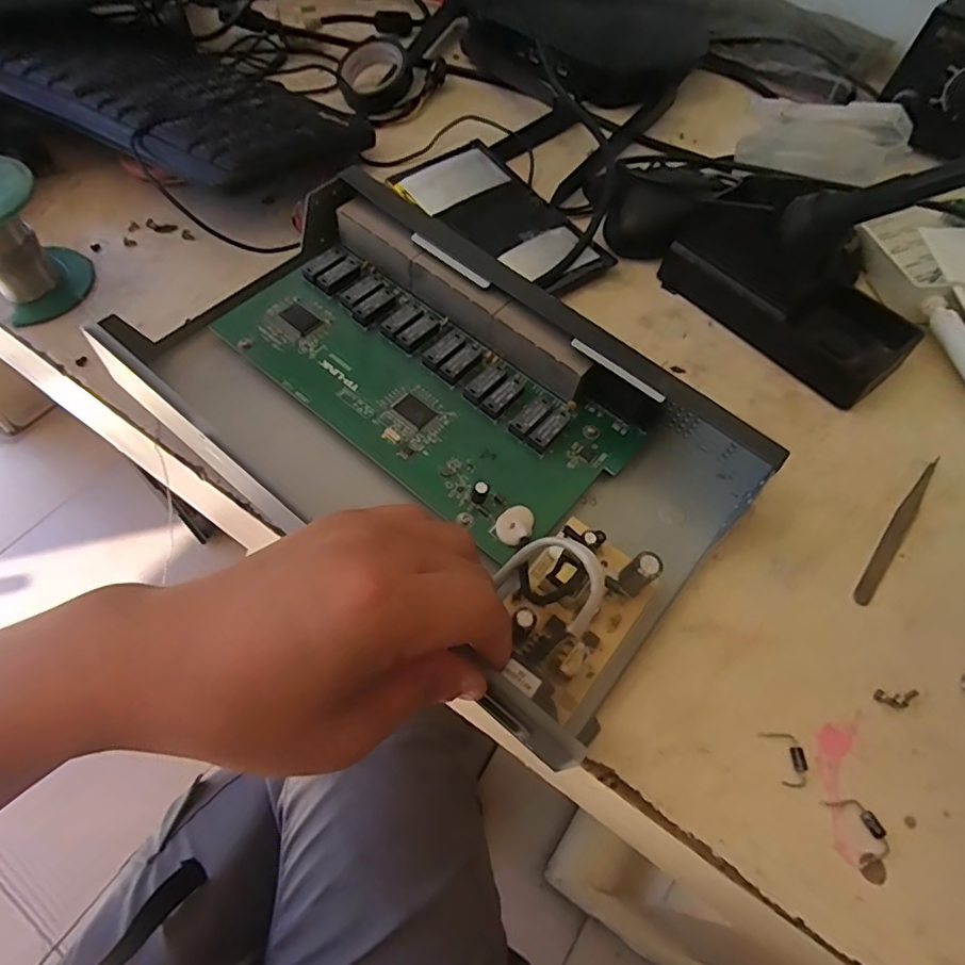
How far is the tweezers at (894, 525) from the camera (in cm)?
31.1
